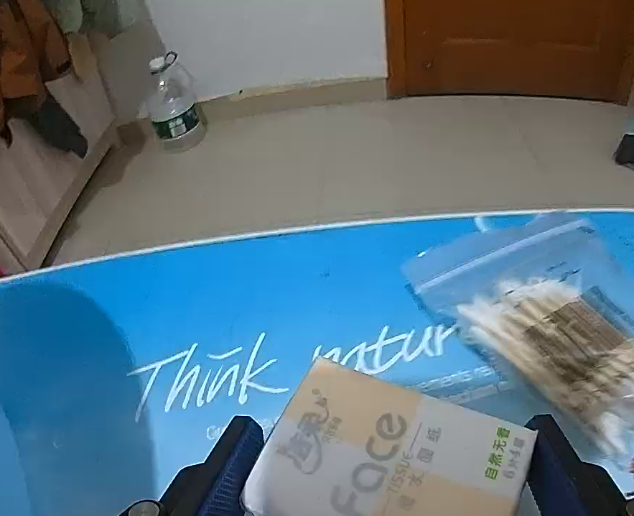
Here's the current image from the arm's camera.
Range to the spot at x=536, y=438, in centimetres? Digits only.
9.2

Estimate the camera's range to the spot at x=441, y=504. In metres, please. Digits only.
0.084

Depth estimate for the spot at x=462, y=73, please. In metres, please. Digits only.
1.331

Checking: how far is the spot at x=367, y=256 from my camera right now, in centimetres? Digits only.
19.1

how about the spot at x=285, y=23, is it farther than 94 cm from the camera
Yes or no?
Yes.

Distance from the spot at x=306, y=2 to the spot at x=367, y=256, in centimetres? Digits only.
128.9

